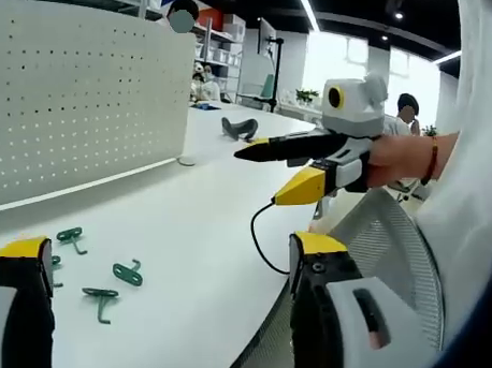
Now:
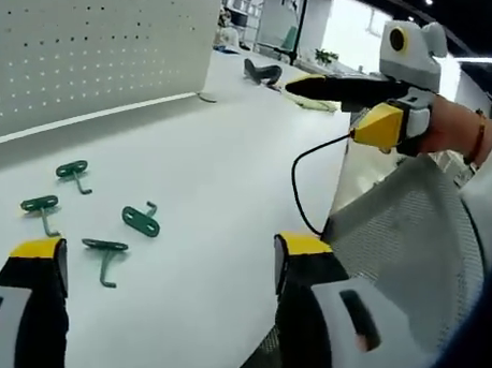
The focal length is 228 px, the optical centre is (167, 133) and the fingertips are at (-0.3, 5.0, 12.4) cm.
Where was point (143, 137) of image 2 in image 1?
[130, 204]
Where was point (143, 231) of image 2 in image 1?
[130, 281]
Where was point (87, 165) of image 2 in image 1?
[82, 231]
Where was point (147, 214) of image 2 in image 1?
[132, 269]
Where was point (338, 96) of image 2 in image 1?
[285, 154]
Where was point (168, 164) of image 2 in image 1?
[150, 227]
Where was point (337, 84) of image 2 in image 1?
[281, 145]
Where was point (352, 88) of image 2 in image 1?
[296, 146]
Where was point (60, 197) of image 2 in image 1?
[62, 257]
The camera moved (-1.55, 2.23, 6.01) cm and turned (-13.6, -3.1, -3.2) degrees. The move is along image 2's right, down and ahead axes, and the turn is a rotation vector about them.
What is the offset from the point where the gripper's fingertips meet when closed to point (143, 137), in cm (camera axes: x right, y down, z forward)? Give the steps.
Same point in image 1: (130, 204)
Lens distortion: small
With the camera's turn undone = (130, 204) rotated by (13.6, 3.1, 3.2) degrees = (142, 146)
Shift in y = 146 - 137 = 9 px, too small to triangulate
Depth ≈ 38.7 cm
Right of the camera = (x - centre x) · depth / focal length = (143 - 167) · 38.7 / 228 = -4.1 cm
Down from the camera = (y - centre y) · depth / focal length = (137 - 133) · 38.7 / 228 = 0.7 cm
From the fingertips = (right, down, depth) - fingertips = (-4.1, 0.7, 38.7) - (-0.3, 5.0, 12.4) = (-3.8, -4.3, 26.3) cm
Between the fingers? no
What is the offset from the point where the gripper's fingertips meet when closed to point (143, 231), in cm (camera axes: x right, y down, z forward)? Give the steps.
Same point in image 1: (130, 281)
Lens distortion: too large to triangulate
Depth ≈ 22.1 cm
Right of the camera ≈ -2.5 cm
Down from the camera ≈ 10.2 cm
From the fingertips = (right, down, depth) - fingertips = (-2.5, 10.2, 22.1) - (-0.3, 5.0, 12.4) = (-2.2, 5.2, 9.7) cm
Between the fingers? no
